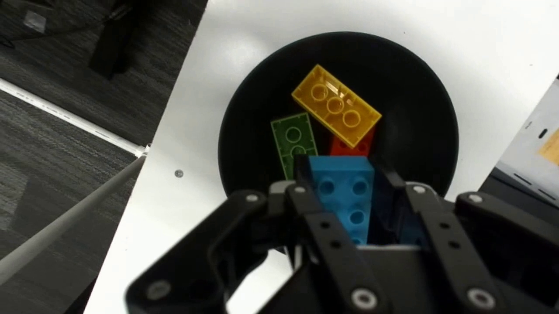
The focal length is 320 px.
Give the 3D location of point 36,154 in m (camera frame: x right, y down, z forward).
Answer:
(-0.845, -0.015, 1.109)

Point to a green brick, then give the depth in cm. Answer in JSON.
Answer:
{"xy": [295, 144], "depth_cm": 26.7}

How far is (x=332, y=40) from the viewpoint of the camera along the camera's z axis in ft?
0.692

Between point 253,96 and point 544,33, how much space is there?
0.253 m

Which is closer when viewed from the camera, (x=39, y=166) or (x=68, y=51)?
(x=68, y=51)

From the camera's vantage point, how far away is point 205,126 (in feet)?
0.940

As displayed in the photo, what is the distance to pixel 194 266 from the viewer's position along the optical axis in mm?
85

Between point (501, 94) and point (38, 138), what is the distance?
1300 mm

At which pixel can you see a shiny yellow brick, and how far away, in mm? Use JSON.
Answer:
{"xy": [336, 104], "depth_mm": 241}

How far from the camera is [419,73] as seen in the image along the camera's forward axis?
0.711 feet

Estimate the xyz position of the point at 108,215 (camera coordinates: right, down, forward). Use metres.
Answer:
(-0.628, 0.208, 1.167)

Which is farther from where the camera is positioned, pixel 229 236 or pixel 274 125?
pixel 274 125

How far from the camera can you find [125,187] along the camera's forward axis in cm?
113.8

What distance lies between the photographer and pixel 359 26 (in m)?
0.267

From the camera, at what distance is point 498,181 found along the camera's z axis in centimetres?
96.1

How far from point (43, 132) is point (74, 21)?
388 mm

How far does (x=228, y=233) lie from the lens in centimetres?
9.9

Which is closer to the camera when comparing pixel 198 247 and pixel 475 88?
pixel 198 247

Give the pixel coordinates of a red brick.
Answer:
(343,151)

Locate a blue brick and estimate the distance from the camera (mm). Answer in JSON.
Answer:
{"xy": [343, 174], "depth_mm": 161}

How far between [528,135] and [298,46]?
29.77 inches
